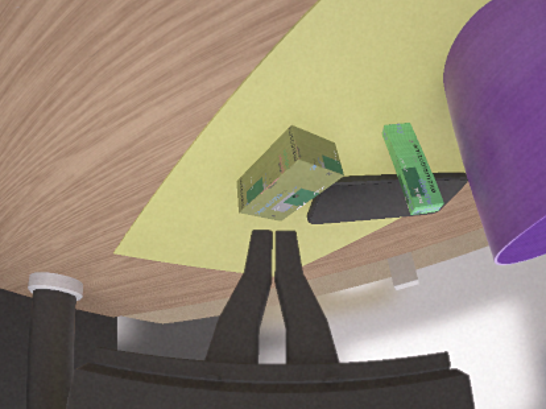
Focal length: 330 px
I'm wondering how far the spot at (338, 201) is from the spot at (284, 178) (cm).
Around 8.7 cm.
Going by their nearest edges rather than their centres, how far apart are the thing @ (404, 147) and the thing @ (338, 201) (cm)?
Around 4.9 cm.
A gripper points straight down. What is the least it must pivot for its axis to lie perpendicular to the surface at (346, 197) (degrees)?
Around 0°.
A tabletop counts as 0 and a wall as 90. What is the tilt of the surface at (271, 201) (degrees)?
Around 0°.
